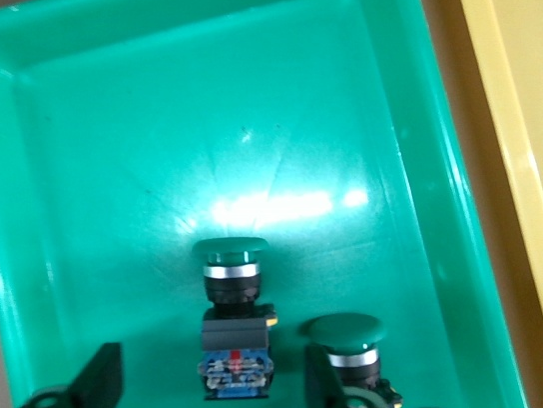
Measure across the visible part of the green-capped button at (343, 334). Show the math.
Physical size: about 4.0 cm
Endpoints: (309, 334), (385, 334)
Size in pixels = 385 - 309 = 76 px
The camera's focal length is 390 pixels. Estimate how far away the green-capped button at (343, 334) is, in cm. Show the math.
Distance from the camera = focal length * physical size / size in pixels = 390 * 4.0 / 76 = 20.5 cm
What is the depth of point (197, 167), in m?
0.22
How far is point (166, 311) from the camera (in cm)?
22.1
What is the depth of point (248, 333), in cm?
18.9
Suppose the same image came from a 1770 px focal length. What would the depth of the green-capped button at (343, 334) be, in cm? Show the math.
Distance from the camera = focal length * physical size / size in pixels = 1770 * 4.0 / 76 = 93.2 cm
